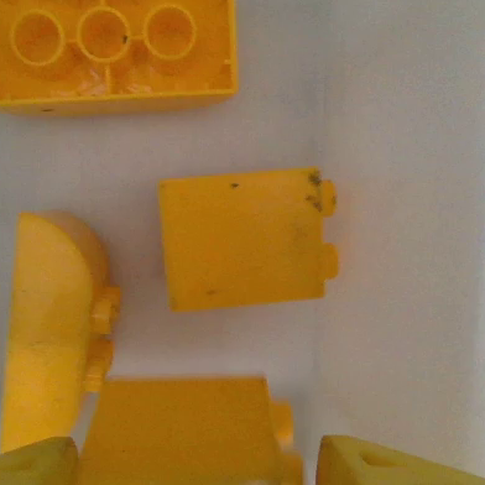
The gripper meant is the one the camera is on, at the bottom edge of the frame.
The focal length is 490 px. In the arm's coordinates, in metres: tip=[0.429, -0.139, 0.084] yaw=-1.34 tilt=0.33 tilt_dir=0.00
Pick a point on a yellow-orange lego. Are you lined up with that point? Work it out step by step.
Yellow-orange lego: at (67, 50)
Going straight down, the gripper lands at: (198, 462)
Gap right in the picture ≈ -0.027 m
Gap up in the picture ≈ 0.087 m
Picture right, in the arm's axes = (cos(yaw), sin(yaw)) = (cos(-1.34), sin(-1.34)) = (0.229, -0.973)
Picture up, in the arm's axes = (-sin(yaw), cos(yaw)) = (0.973, 0.229)
Move = gap right * picture right + gap up * picture up = -0.027 * (0.229, -0.973) + 0.087 * (0.973, 0.229) = (0.078, 0.046) m
Target = tip + move = (0.429, -0.139) + (0.078, 0.046) = (0.507, -0.093) m
Length of the move = sqrt(0.078^2 + 0.046^2) = 0.091 m
Lined up (within 0.02 m)? 0.091 >= 0.02, so no
